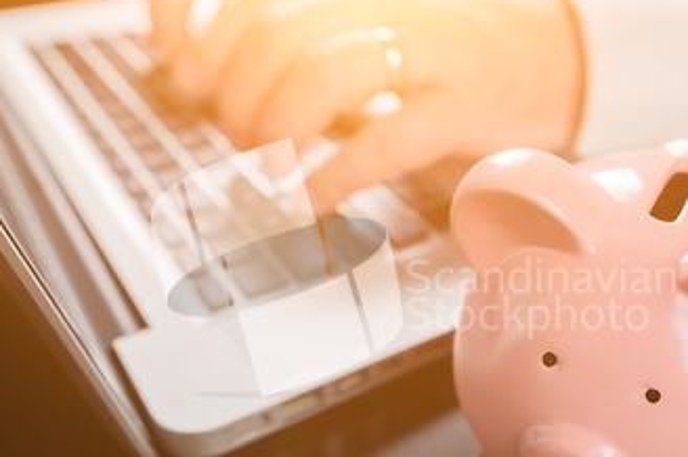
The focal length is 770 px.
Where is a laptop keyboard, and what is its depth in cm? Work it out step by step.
Position in the image: (194, 145)
Endpoints: (38, 57), (407, 246)
Apparent size = √((407 - 38)² + (246 - 57)²) = 415 px
Actual size ≈ 17.7 cm
Depth = focal length × actual size / apparent size = 770 × 17.7 / 415 = 32.8 cm
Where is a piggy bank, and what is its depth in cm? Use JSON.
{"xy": [645, 336], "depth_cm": 17.0}
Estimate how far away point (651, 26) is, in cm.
32.7
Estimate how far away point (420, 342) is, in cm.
24.0
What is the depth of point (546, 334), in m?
0.176
